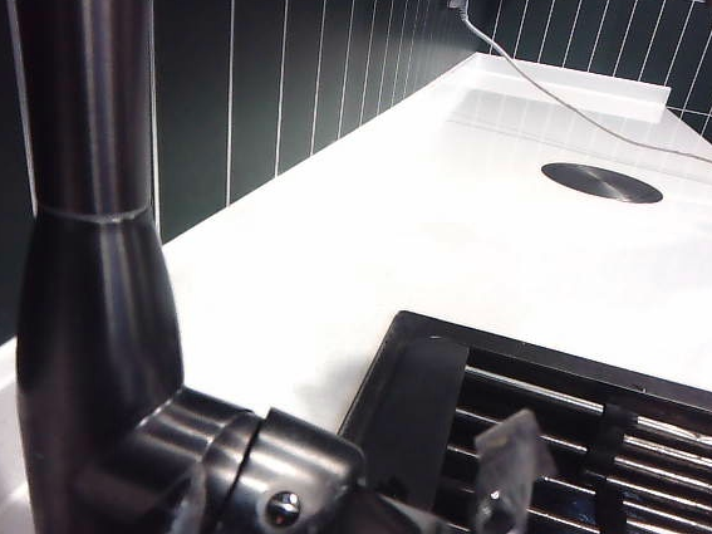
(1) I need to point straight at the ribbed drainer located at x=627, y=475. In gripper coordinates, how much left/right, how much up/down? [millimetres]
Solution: Move 156 millimetres to the right and 201 millimetres down.
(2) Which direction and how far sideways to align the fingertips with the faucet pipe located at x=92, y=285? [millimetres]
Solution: Roughly 58 millimetres to the left.
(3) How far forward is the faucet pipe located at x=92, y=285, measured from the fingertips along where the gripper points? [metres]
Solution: Approx. 0.05 metres.
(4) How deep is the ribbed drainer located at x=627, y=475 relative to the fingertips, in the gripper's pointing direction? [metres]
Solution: About 0.19 metres along the axis.
